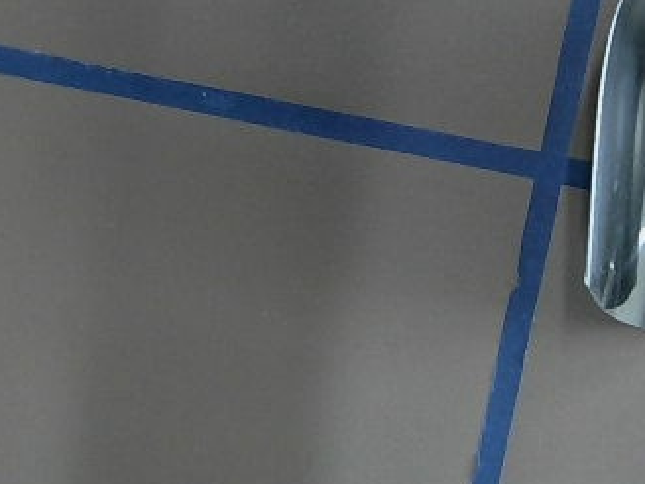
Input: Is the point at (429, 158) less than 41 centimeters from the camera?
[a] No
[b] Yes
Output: b
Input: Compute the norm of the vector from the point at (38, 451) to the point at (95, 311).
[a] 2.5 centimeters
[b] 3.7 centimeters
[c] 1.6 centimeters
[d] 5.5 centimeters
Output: d
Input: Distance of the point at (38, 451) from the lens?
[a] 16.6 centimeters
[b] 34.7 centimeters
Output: b
